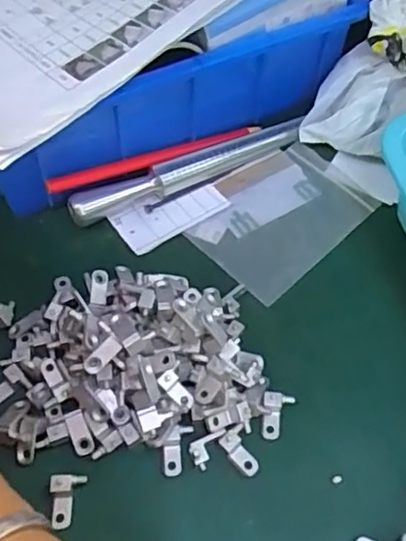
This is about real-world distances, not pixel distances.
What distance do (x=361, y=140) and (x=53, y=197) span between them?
218 mm

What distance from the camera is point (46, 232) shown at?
41.7 cm

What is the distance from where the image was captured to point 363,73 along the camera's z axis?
42.0 centimetres

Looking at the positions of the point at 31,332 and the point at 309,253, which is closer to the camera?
the point at 31,332

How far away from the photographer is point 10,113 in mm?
333

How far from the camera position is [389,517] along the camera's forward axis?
1.023 feet

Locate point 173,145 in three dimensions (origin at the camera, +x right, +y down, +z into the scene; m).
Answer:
(-0.021, -0.089, 0.425)

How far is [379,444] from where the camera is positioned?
0.332m

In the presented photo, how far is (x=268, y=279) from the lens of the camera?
0.386 m

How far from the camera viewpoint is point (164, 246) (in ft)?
1.318

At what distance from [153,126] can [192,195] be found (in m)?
0.055

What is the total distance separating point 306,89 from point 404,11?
0.086 m

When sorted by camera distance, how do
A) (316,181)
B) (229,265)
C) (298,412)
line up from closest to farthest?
(298,412) → (229,265) → (316,181)

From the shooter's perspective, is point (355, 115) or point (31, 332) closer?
point (31, 332)

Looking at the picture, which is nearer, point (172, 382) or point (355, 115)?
point (172, 382)

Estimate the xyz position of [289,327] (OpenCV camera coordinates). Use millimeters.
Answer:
(53, 34, 369)

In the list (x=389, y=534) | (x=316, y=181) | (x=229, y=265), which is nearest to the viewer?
(x=389, y=534)

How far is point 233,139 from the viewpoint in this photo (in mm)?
437

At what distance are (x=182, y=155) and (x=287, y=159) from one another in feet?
0.261

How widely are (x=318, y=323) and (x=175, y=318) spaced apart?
9.3 cm

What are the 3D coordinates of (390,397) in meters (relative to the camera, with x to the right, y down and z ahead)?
(0.106, 0.071, 0.347)

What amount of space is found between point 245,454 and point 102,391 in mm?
82

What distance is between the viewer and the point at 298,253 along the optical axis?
400 mm
